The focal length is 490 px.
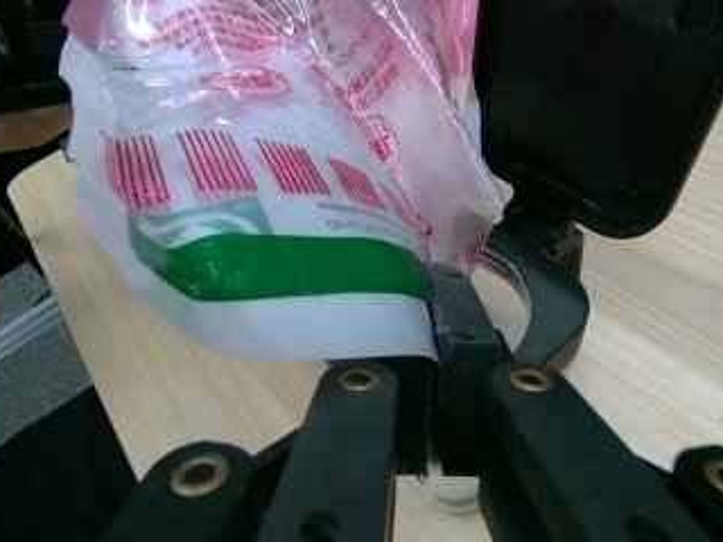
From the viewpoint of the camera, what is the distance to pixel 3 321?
1.316 m

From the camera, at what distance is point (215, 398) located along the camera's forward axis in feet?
0.814

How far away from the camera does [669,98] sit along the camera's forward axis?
0.373ft

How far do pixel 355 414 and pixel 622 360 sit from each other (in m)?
0.187

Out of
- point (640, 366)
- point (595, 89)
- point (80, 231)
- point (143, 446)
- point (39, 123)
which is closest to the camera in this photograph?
point (595, 89)

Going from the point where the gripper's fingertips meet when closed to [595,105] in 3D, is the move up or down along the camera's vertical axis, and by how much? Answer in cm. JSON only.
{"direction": "up", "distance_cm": 5.2}

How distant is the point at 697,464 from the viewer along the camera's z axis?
5.6cm

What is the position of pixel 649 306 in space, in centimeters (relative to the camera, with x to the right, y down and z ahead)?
(13.4, 1.6, 22.4)

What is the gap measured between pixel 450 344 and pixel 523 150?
105mm

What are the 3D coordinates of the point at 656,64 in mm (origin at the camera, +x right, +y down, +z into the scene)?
(69, -49, 113)

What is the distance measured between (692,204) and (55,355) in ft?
4.396

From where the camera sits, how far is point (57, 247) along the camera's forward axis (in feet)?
1.187

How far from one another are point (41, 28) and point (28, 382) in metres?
1.269

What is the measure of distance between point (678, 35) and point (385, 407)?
0.348 ft

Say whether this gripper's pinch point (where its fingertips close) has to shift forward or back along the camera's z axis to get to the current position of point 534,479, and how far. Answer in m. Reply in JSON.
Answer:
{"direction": "back", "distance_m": 0.055}

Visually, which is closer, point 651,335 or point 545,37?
point 545,37

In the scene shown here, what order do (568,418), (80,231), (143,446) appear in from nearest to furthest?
(568,418) < (143,446) < (80,231)

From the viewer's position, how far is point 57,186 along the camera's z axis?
1.366 ft

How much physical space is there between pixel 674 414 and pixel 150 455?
23.3cm

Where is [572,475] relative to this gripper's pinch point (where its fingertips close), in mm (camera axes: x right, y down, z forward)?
(11, 16, -59)

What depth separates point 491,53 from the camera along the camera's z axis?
0.498ft

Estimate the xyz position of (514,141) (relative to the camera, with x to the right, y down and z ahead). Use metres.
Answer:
(0.050, -0.043, 0.161)

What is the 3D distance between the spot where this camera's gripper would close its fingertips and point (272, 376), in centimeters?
15.4

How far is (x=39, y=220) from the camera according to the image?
0.390 meters

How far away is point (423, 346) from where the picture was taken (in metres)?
0.078

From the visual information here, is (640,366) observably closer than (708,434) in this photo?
No

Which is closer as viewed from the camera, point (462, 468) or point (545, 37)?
point (462, 468)
